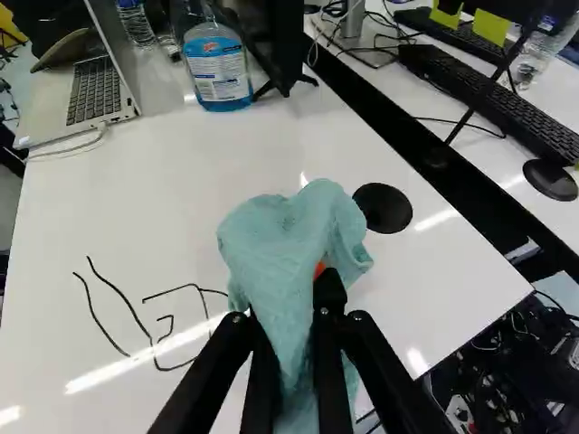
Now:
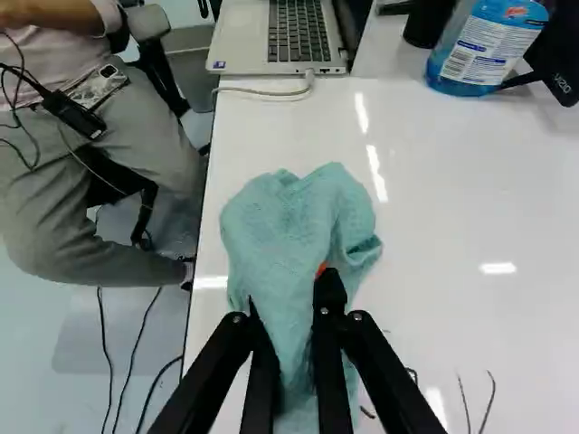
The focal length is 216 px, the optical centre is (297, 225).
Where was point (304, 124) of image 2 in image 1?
[98, 165]
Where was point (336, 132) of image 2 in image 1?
[125, 164]
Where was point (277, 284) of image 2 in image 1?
moved
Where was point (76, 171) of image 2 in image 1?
out of view
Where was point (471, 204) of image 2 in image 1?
[227, 186]
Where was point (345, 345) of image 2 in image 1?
on the gripper
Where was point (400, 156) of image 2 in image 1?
[175, 168]
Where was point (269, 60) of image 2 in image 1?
[67, 124]
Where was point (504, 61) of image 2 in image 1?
[235, 80]
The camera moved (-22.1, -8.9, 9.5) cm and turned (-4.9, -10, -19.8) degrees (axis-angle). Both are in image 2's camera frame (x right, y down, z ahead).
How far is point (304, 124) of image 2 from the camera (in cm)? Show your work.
In image 1: (98, 165)
Lens distortion: small
With the camera's turn undone = (98, 165) rotated by (4.9, 10, 19.8) degrees = (183, 100)
Disparity in x = 183 - 304 = -121 px
Pixels from centre = 183 - 297 = -114 px
Depth = (focal length * move right - pixels from centre * move ahead) / disparity = (216 * (-22.1) - (-114) * 9.5) / (-121) = (-4773.6 - (-1083)) / (-121) = -3690.6 / (-121) = 30.5 cm
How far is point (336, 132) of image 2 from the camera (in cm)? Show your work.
In image 1: (125, 164)
Lens distortion: small
With the camera's turn undone = (125, 164) rotated by (4.9, 10, 19.8) degrees = (204, 106)
Disparity in x = 204 - 336 = -132 px
Pixels from centre = 204 - 297 = -93 px
Depth = (focal length * move right - pixels from centre * move ahead) / disparity = (216 * (-22.1) - (-93) * 9.5) / (-132) = (-4773.6 - (-883.5)) / (-132) = -3890.1 / (-132) = 29.5 cm
